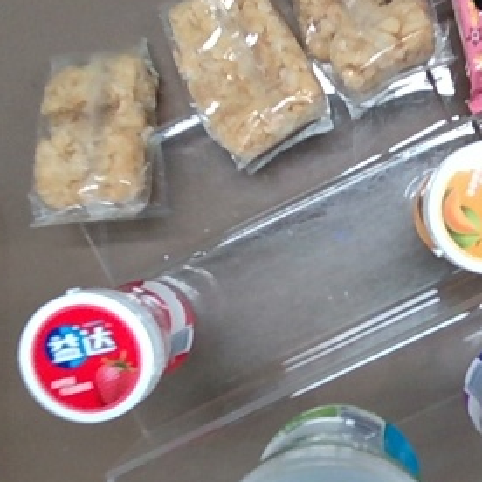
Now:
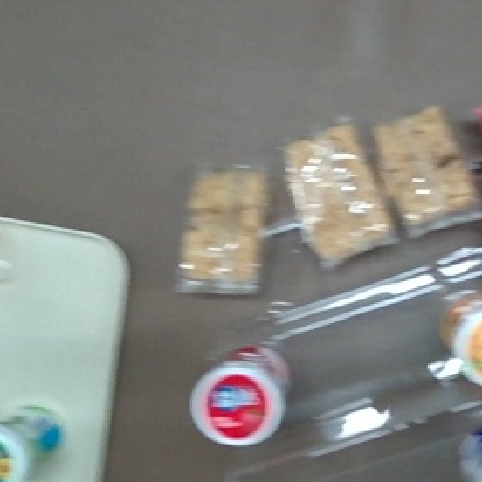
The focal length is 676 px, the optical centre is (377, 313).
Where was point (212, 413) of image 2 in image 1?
[45, 373]
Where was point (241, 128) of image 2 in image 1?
[106, 1]
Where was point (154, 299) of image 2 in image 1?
[21, 255]
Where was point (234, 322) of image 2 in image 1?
[134, 272]
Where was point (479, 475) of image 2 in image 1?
out of view
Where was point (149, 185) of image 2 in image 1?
out of view
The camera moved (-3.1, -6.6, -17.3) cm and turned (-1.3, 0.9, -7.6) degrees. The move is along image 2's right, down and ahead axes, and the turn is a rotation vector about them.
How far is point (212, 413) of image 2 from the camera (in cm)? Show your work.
In image 1: (45, 373)
Lens distortion: small
Without the rotation = (45, 373) rotated by (1.3, -0.9, 7.6) degrees = (28, 313)
Parallax in x = 28 - 212 = -184 px
Pixels from centre = 28 - 377 = -349 px
Depth = (focal length * move right - pixels from centre * move ahead) / parallax = (676 * (-3.1) - (-349) * (-17.3)) / (-184) = (-2095.6 - 6037.7) / (-184) = -8133.3 / (-184) = 44.2 cm
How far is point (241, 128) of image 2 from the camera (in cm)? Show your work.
In image 1: (106, 1)
Lens distortion: small
Without the rotation = (106, 1) rotated by (1.3, -0.9, 7.6) degrees = (136, -54)
Parallax in y = -54 - 128 = -182 px
Pixels from centre = -54 - 313 = -367 px
Depth = (focal length * move down - pixels from centre * move ahead) / parallax = (676 * (-6.6) - (-367) * (-17.3)) / (-182) = (-4461.6 - 6349.1) / (-182) = -10810.7 / (-182) = 59.4 cm
